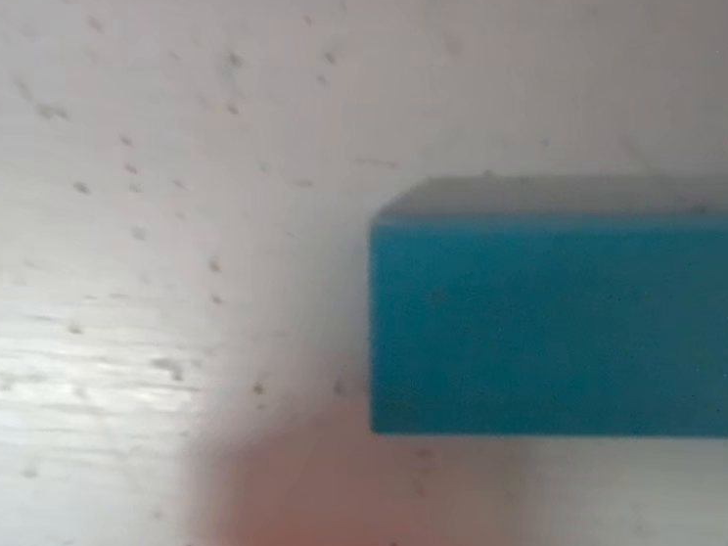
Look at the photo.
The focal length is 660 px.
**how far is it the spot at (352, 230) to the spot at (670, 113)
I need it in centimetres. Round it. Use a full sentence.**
A straight line from the spot at (352, 230) to the spot at (670, 113) would be 5 centimeters long.

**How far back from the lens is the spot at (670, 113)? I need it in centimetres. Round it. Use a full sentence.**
The distance from the camera to the spot at (670, 113) is 10 centimeters.

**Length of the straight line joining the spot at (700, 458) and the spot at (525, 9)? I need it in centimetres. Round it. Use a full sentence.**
The spot at (700, 458) and the spot at (525, 9) sit about 7 centimeters from each other.

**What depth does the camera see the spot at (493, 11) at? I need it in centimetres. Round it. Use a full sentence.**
The spot at (493, 11) appears at a camera distance of 10 centimeters.

